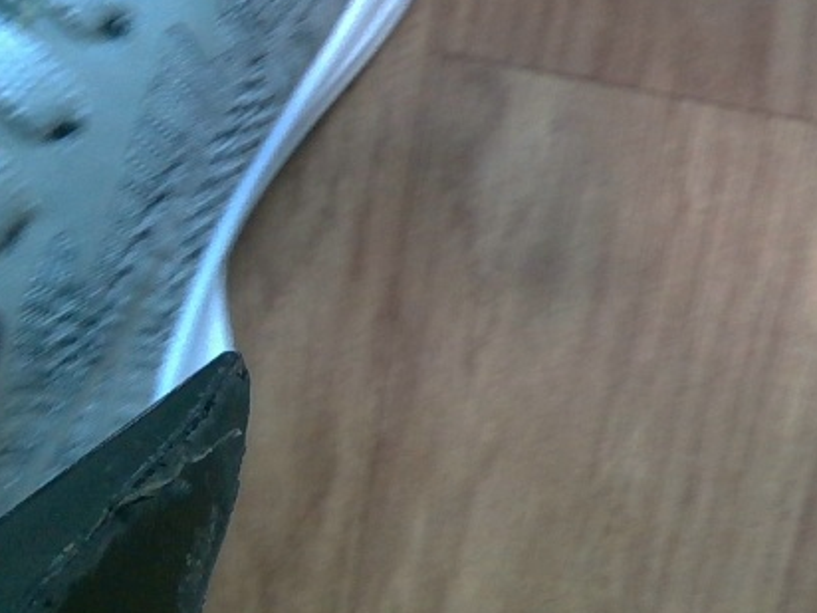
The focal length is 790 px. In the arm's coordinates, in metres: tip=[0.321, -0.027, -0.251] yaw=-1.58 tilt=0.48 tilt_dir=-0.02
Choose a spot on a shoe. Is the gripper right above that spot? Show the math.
Shoe: pixel (116, 18)
Spot straight below the gripper: (540, 285)
Error right in the picture ≈ -0.058 m
Error up in the picture ≈ 0.044 m
Picture right, in the arm's axes = (cos(yaw), sin(yaw)) = (cos(-1.58), sin(-1.58)) = (-0.009, -1.000)
Picture up, in the arm's axes = (-sin(yaw), cos(yaw)) = (1.000, -0.009)
Move = error right * picture right + error up * picture up = -0.058 * (-0.009, -1.000) + 0.044 * (1.000, -0.009) = (0.045, 0.058) m
Goal = tip + move = (0.321, -0.027) + (0.045, 0.058) = (0.366, 0.031) m
Distance to move = sqrt(0.045^2 + 0.058^2) = 0.073 m
Lined up (within 0.02 m)? 0.073 >= 0.02, so no
